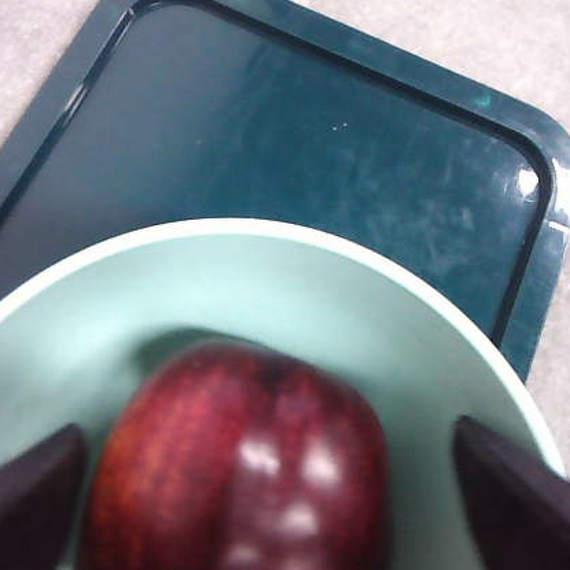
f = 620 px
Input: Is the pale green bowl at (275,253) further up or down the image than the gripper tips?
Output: Up
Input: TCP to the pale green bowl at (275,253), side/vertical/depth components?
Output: 0 millimeters left, 33 millimeters up, 18 millimeters forward
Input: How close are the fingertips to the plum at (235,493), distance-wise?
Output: Approx. 20 millimeters
